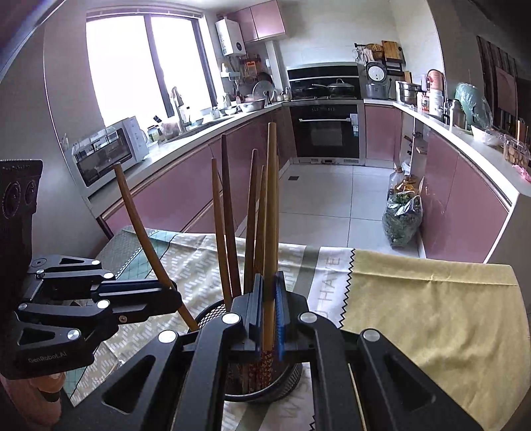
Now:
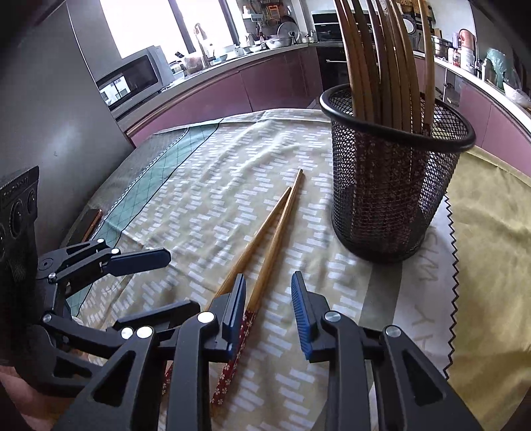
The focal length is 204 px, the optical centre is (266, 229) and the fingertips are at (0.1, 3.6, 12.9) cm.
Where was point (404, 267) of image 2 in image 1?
[270, 407]
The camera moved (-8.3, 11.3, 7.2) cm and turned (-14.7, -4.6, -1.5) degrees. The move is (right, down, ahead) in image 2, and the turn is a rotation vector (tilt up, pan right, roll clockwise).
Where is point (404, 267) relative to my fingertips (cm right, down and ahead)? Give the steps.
Match in image 1: (270, 407)
Lens distortion: too large to triangulate
Depth ≈ 11.8 cm
Right of the camera ≈ 9.6 cm
Down from the camera ≈ 2.6 cm
Offset = (right, down, depth) - fingertips = (9.6, 2.6, 11.8) - (0.1, 3.6, 12.9) = (9.5, -1.0, -1.1) cm
Between the fingers? no
